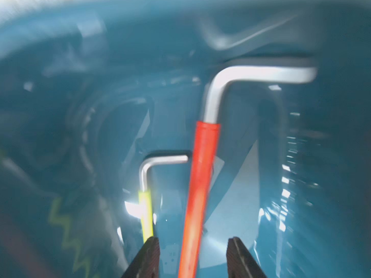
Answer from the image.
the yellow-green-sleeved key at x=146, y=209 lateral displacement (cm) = left by 3
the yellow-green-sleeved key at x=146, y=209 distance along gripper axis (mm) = 27
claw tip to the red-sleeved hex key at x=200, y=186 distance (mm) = 30
